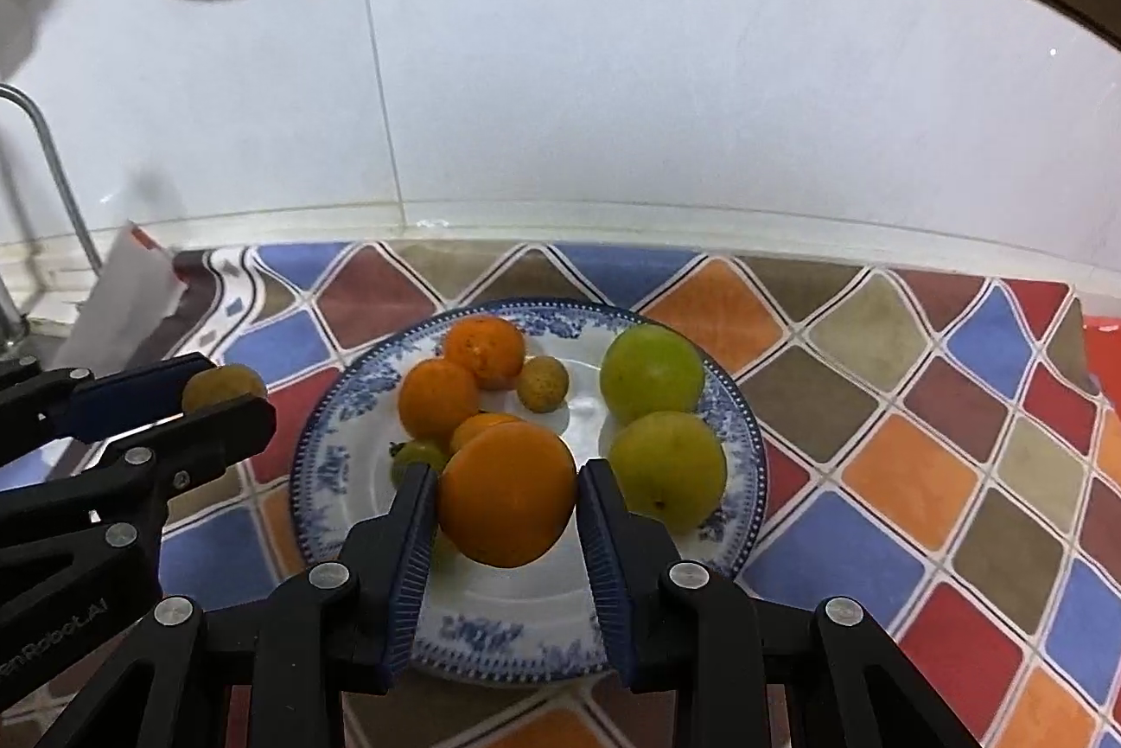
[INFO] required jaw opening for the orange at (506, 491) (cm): 3.0
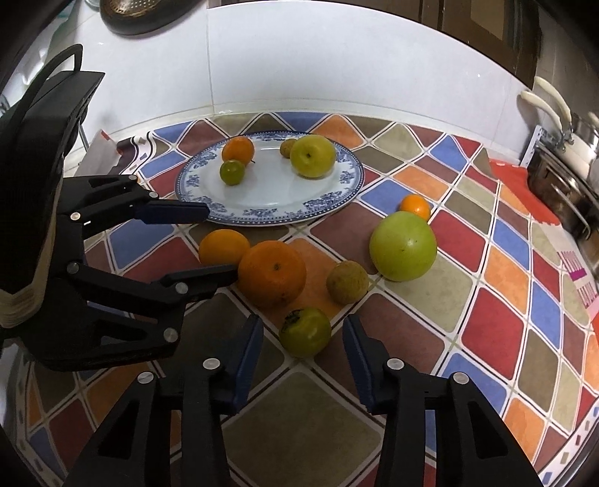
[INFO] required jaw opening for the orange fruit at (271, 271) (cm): 4.1
